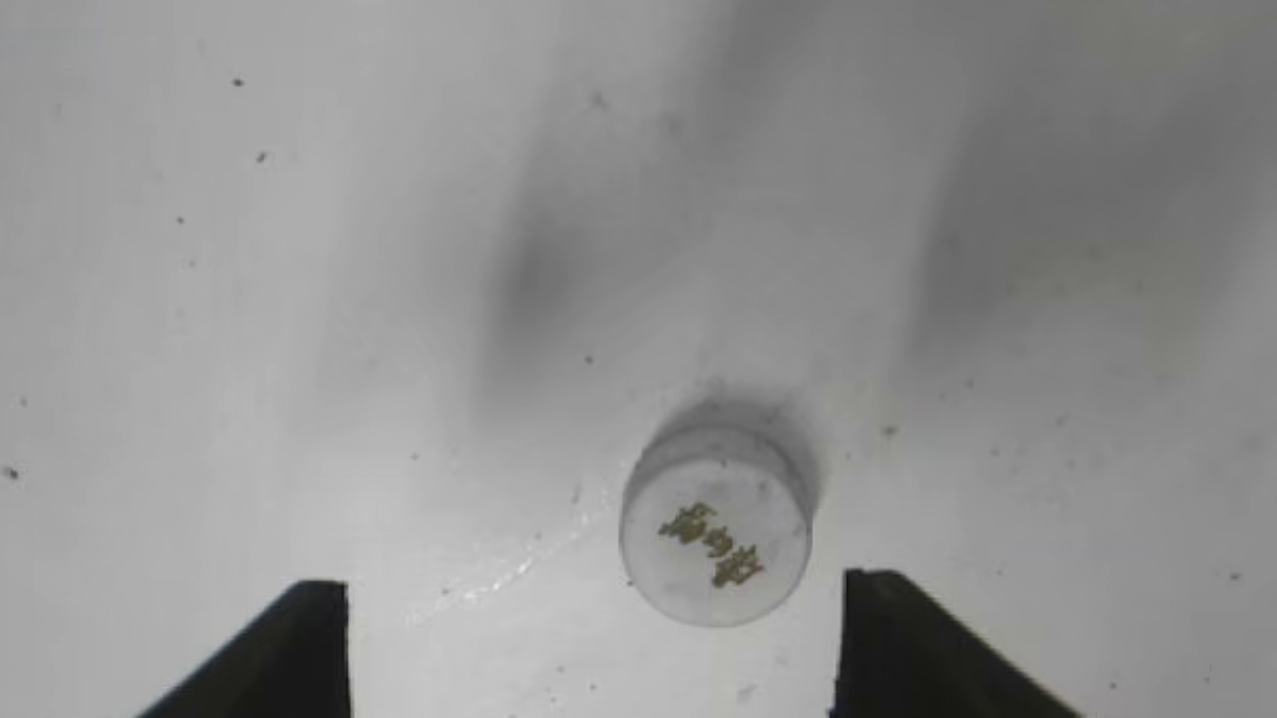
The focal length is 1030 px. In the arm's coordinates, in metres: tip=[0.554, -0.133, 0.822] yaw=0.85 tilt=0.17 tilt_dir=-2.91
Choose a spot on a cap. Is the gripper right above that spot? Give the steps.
Cap: pixel (716, 528)
Spot straight below the gripper: (624, 533)
Offset right in the picture ≈ 0.014 m
Offset up in the picture ≈ 0.001 m
Picture right, in the arm's axes = (cos(yaw), sin(yaw)) = (cos(0.85), sin(0.85)) = (0.660, 0.751)
Picture up, in the arm's axes = (-sin(yaw), cos(yaw)) = (-0.751, 0.660)
Move = offset right × picture right + offset up × picture up = 0.014 × (0.660, 0.751) + 0.001 × (-0.751, 0.660) = (0.008, 0.011) m
Goal = tip + move = (0.554, -0.133) + (0.008, 0.011) = (0.562, -0.122) m
Length of the move = √(0.008² + 0.011²) = 0.014 m
Lined up (within 0.02 m)? 0.014 < 0.02, so yes
